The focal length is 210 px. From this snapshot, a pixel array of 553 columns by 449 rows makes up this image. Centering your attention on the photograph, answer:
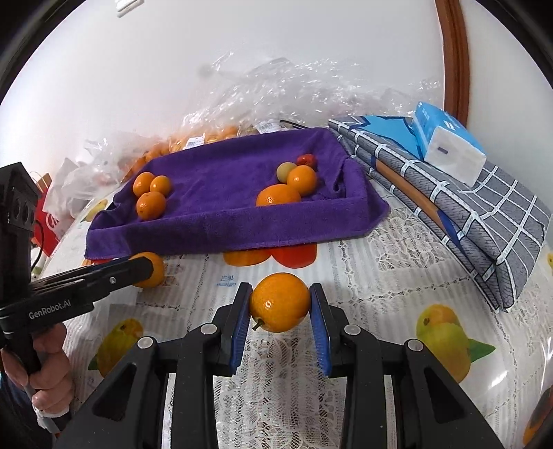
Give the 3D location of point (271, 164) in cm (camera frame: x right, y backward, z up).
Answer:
(-1.4, -29.1, 10.1)

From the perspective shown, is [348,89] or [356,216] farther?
[348,89]

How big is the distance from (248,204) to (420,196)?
0.180m

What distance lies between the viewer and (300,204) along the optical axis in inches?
6.55

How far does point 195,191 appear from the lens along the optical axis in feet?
0.907

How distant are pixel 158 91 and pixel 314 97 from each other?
39.0 cm

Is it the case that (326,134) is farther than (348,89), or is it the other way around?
(348,89)

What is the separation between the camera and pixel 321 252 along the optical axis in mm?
177

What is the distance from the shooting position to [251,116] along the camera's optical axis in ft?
1.267

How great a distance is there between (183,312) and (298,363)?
97 millimetres

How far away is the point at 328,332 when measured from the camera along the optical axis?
0.249 ft

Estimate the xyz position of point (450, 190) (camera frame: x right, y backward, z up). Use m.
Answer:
(0.150, -0.141, 0.039)

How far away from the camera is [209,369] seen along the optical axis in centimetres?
6.0

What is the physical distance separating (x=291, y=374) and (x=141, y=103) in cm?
64.4

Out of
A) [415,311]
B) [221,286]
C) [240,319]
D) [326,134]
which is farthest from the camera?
[326,134]

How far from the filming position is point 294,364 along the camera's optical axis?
11.4cm

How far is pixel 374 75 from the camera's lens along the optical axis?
358 millimetres

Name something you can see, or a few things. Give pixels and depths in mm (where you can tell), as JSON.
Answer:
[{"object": "lace tablecloth", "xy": [380, 276]}, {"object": "blue tissue pack", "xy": [449, 145], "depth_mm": 181}, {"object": "folded grey checked cloth", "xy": [467, 214]}]
